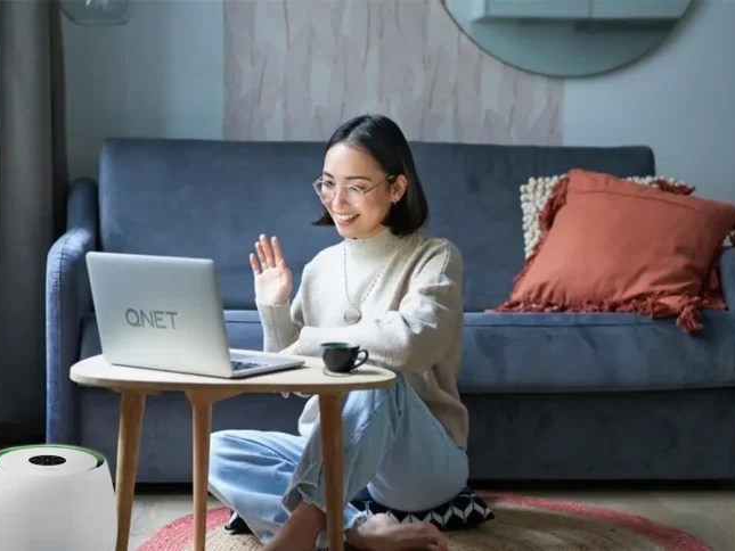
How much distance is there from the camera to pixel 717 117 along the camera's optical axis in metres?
4.00

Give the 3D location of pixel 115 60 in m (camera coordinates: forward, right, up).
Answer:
(3.75, -0.75, 0.64)

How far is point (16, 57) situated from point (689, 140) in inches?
80.8

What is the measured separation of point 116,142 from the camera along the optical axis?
3.49 meters

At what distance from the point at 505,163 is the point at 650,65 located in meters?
0.70

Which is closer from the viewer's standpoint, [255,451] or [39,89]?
[255,451]

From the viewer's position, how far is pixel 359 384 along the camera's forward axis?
191cm

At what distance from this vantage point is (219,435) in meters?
2.49

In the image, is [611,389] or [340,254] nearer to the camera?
[340,254]

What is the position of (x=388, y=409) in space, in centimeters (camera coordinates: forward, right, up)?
(221, 4, -23)

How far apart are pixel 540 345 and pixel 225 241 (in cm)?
94

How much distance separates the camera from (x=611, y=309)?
312cm

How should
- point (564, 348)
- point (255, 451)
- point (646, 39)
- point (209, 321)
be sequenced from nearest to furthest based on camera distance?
point (209, 321) < point (255, 451) < point (564, 348) < point (646, 39)

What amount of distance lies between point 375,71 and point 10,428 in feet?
4.90

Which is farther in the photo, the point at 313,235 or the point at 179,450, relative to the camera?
the point at 313,235

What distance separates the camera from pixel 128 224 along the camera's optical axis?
3.40 meters

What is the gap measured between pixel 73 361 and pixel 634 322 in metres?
1.30

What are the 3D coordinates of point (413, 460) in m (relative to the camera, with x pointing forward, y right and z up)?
(2.32, 0.08, -0.34)

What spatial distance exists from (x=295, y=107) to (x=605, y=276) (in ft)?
3.79

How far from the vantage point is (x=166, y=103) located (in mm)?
3787

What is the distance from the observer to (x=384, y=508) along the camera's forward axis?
8.10 feet

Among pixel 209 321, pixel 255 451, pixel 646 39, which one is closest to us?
pixel 209 321

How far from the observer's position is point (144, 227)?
3397 mm
